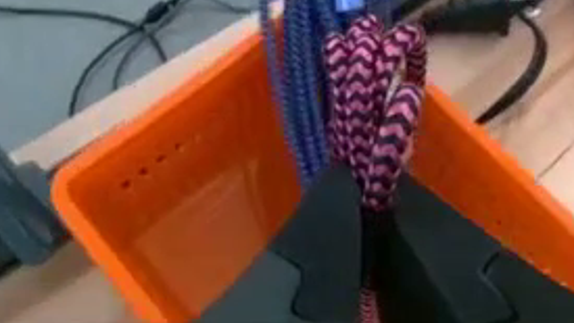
(1) Range to the spot at (x=147, y=251), in cm? No need to be exact. Don't use digits.
Solution: Twenty-five centimetres.
(2) The spot at (x=347, y=44) — depth, in cm? No need to be exact. Don't use digits.
Solution: Eleven centimetres.
(3) For this image, is the spot at (x=558, y=165) less than 18 centimetres away from the camera?
Solution: No.
(4) Distance, the spot at (x=347, y=44) to the spot at (x=147, y=251), in cm? No need to be exact. Don't use digits.
Solution: Sixteen centimetres.
